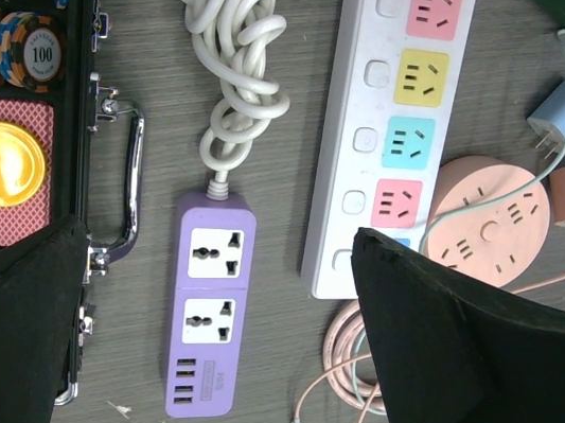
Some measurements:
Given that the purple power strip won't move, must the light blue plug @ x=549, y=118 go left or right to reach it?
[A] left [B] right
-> A
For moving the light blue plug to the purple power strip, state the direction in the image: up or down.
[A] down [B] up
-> A
